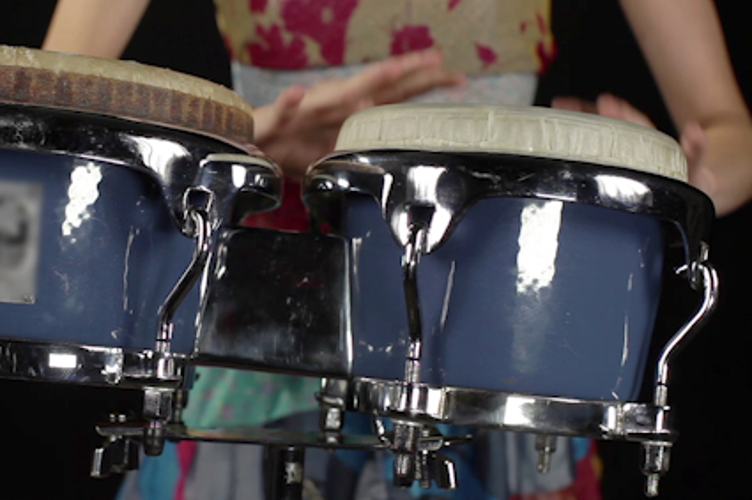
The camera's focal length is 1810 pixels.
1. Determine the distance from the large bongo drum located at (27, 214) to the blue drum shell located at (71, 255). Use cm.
3.0 centimeters
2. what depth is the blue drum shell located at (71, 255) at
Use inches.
35.2 inches
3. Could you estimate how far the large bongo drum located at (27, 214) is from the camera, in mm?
890 millimeters
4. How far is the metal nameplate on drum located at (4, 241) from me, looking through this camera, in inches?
35.1 inches
